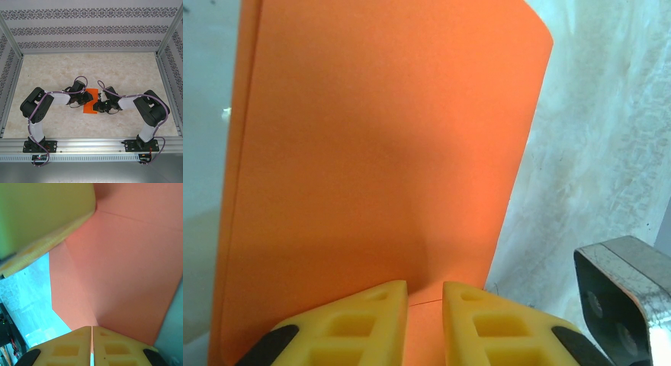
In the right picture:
> How far across, left or right, is the sheet near x=381, y=152 from the jaws? Answer in m.
About 0.011 meters to the left.
> What distance separates the sheet near x=381, y=152 from the camera? Answer in m.
I'd say 0.074 meters.
